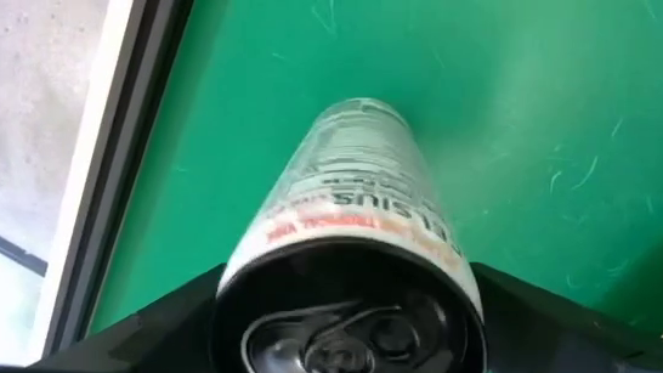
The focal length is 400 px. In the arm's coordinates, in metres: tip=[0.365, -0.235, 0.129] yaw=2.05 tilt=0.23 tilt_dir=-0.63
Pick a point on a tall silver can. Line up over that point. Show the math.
Tall silver can: at (353, 243)
Spot straight below the gripper: (361, 287)
Gap right in the image ≈ 0.001 m
Gap up in the image ≈ 0.030 m
Image right, in the arm's axes = (cos(yaw), sin(yaw)) = (cos(2.05), sin(2.05)) = (-0.461, 0.887)
Image up, in the arm's axes = (-sin(yaw), cos(yaw)) = (-0.887, -0.461)
Move = gap right × image right + gap up × image up = 0.001 × (-0.461, 0.887) + 0.030 × (-0.887, -0.461) = (-0.027, -0.013) m
Target = tip + move = (0.365, -0.235) + (-0.027, -0.013) = (0.338, -0.248) m
Distance to move = √((-0.027)² + (-0.013)²) = 0.030 m
Lined up before moving (within 0.02 m)? 0.030 ≥ 0.02, so no
